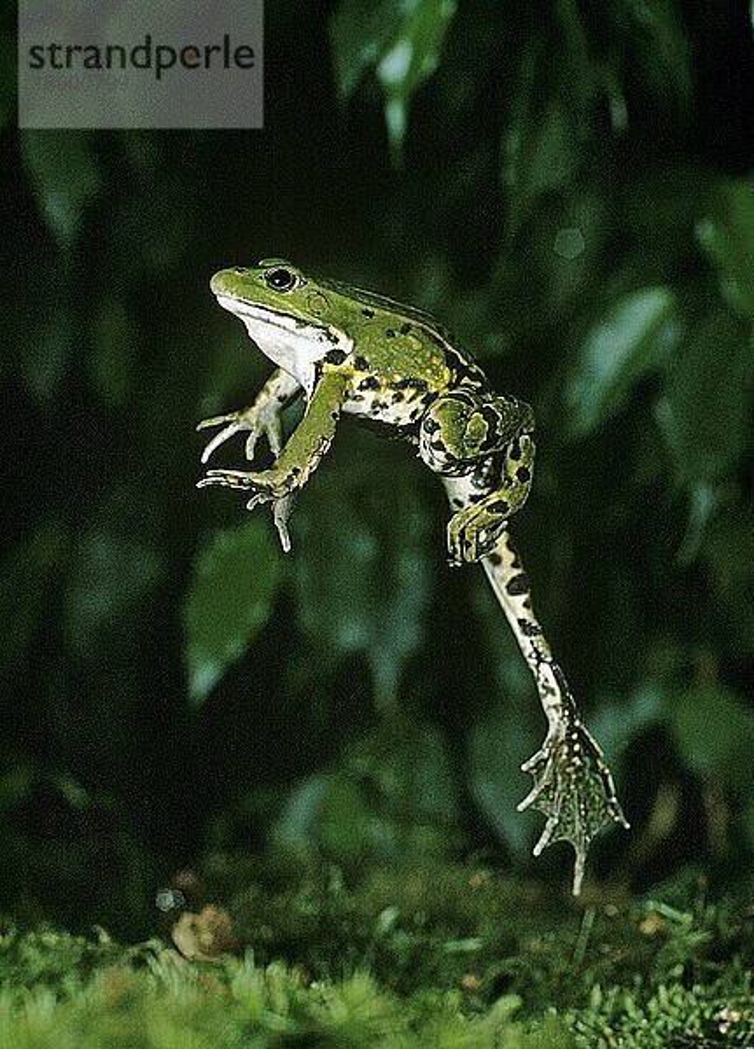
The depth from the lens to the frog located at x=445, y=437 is 55.3 cm.
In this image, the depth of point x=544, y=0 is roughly 75.1 cm.
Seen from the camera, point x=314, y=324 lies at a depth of 54.3 cm.
